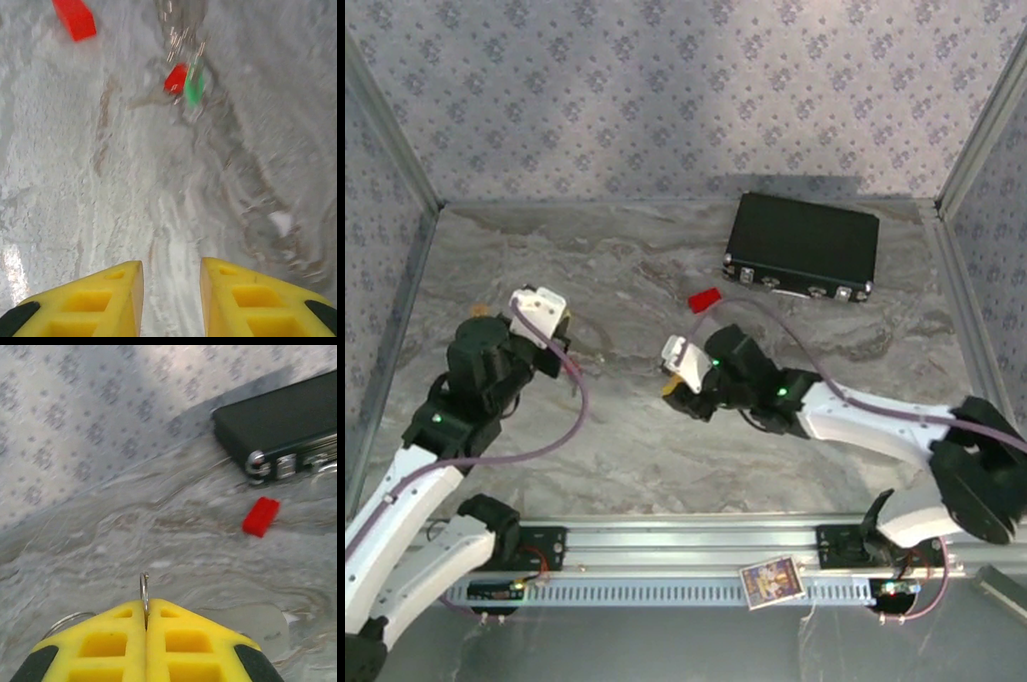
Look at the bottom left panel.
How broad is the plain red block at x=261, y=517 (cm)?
Something like 3.5 cm.
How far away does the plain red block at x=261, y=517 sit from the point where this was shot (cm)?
I'd say 41.6 cm.
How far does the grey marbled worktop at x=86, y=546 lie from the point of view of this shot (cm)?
The grey marbled worktop at x=86, y=546 sits about 49.8 cm away.
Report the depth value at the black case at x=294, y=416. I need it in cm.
48.9 cm or so.
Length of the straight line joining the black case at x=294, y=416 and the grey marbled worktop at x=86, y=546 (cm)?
About 43.0 cm, straight-line.
